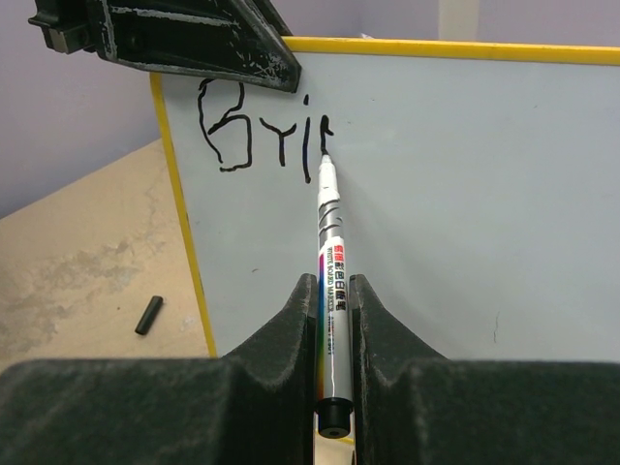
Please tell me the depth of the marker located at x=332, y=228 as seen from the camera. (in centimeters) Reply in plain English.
The depth is 15.8 cm.

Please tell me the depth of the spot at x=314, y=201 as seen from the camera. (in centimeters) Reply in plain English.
The depth is 21.9 cm.

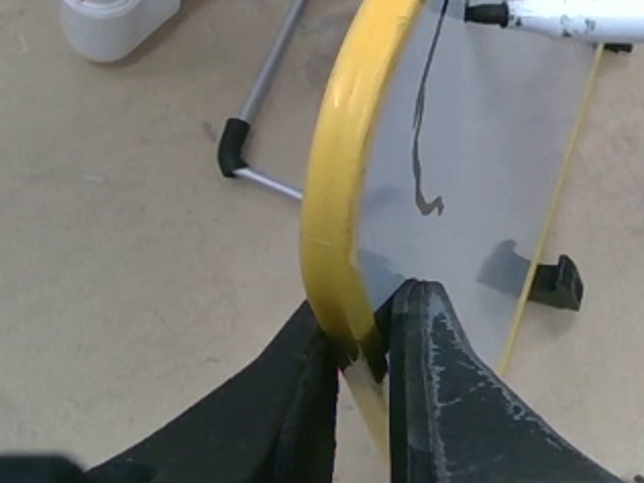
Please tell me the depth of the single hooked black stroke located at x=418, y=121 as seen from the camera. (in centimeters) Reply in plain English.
The depth is 12.7 cm.

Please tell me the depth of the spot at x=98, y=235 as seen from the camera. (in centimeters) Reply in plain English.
The depth is 37.7 cm.

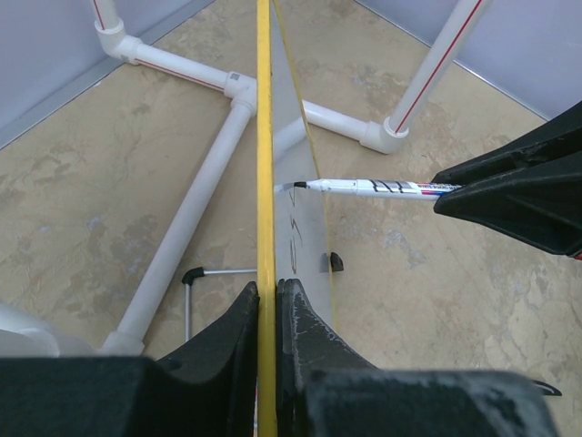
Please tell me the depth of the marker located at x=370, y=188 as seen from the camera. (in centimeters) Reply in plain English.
The depth is 22.0 cm.

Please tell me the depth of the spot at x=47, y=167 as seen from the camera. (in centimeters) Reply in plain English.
The depth is 44.1 cm.

